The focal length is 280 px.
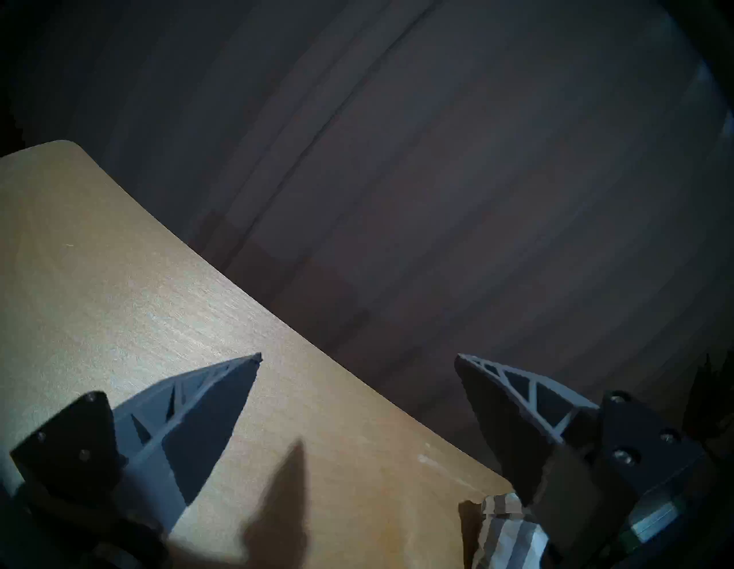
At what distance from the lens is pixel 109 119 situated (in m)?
0.688

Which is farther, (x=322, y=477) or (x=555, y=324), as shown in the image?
(x=555, y=324)

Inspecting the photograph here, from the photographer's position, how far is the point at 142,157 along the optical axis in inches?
29.25

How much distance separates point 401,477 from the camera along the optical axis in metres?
0.241

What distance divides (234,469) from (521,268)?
80.8 centimetres

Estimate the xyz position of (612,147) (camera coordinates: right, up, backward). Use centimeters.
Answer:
(62.6, 33.8, -57.2)

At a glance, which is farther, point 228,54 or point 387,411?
point 228,54

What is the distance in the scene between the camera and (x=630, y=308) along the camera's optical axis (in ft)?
2.424

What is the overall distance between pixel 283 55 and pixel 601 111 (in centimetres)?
78.4

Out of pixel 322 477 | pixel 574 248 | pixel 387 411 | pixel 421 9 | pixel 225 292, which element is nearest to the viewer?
pixel 322 477

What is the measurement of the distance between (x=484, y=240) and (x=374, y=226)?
11.83 inches

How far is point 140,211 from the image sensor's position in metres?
0.230

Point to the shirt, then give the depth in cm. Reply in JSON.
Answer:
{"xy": [504, 531], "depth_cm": 21.7}

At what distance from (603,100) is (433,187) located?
0.482m

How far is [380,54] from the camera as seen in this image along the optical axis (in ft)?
1.891

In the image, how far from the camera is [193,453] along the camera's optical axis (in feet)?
0.226

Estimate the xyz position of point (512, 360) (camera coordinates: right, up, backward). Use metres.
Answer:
(0.502, -0.259, -0.891)

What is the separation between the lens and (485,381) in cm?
8.8
